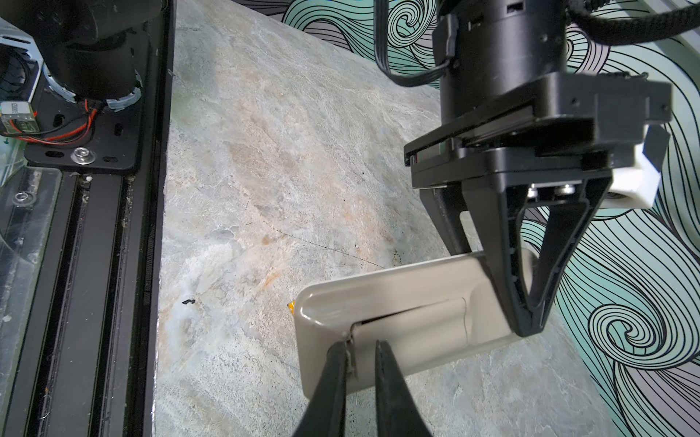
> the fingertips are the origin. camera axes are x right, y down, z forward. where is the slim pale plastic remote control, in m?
(0.018, -0.016, 0.013)
